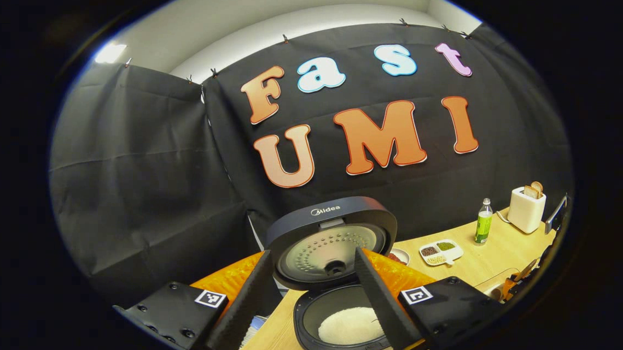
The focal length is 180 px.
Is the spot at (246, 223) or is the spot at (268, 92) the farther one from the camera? spot at (246, 223)
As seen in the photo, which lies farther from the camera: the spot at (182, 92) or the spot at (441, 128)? spot at (182, 92)
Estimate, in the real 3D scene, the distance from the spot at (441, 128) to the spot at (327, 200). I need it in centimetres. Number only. 66.5
